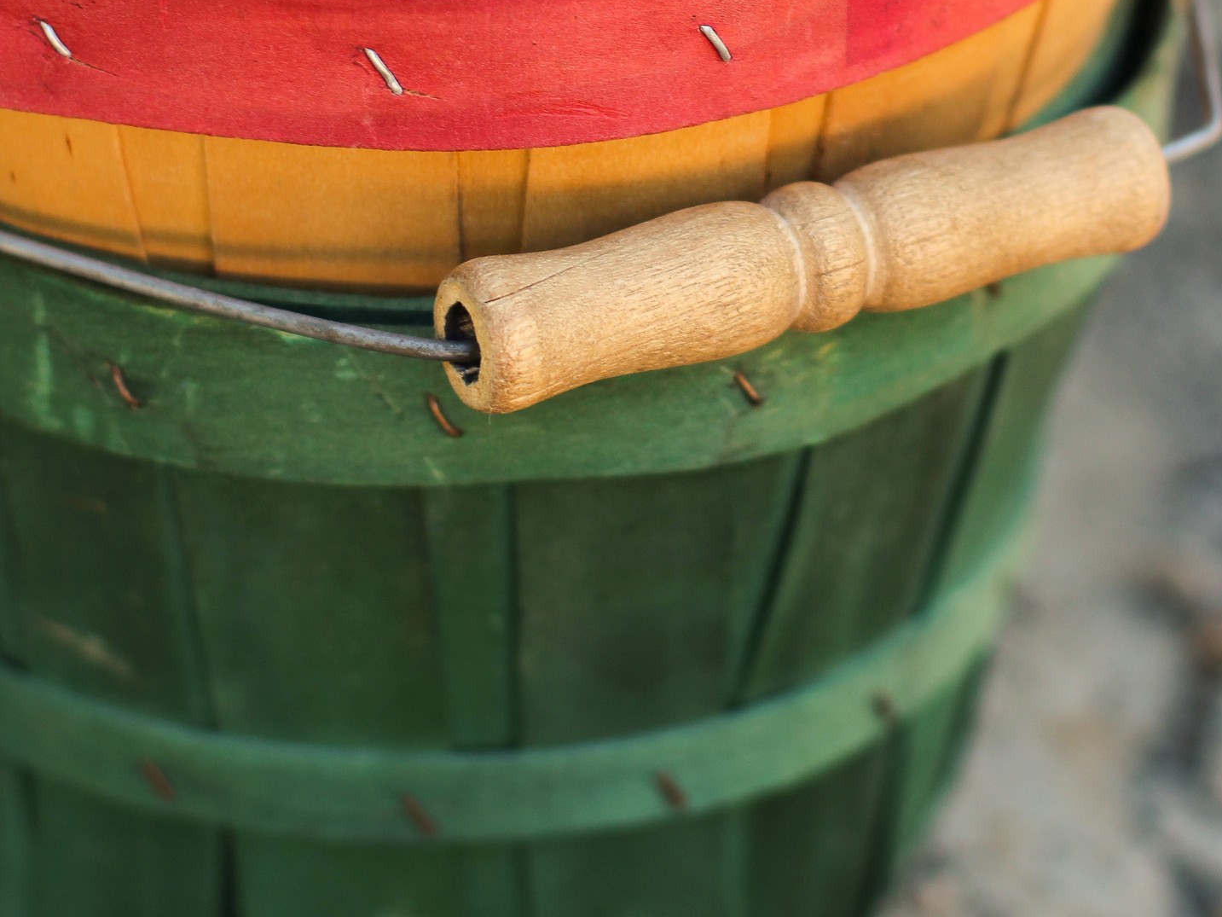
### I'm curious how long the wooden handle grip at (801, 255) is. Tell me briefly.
It measures roughly 7.6 cm.

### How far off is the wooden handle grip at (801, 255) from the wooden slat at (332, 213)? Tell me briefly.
I'd say 4.9 cm.

